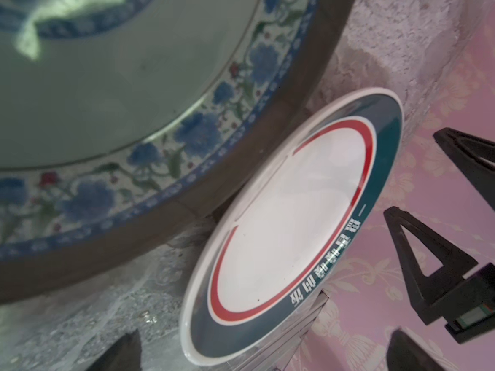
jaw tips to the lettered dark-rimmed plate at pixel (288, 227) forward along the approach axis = 3.5 in
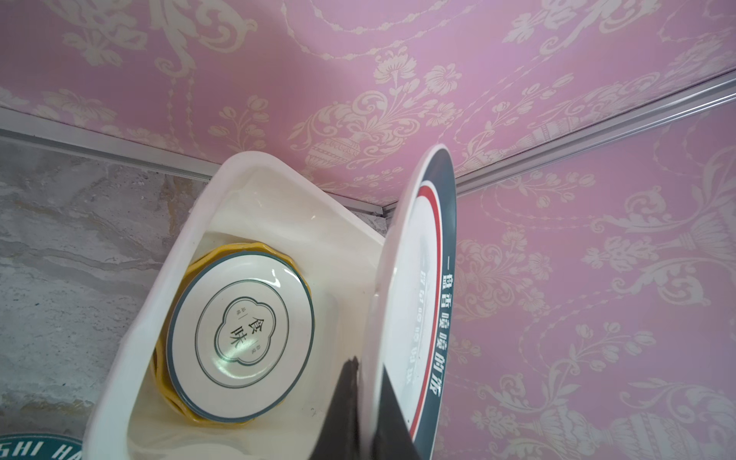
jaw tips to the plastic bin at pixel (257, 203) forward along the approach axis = 7.2 in
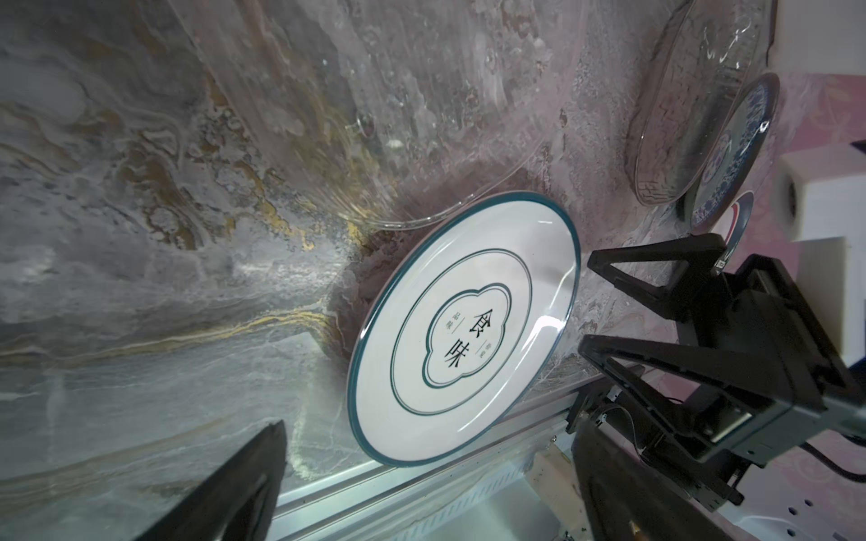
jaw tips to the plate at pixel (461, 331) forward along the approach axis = 3.6 in
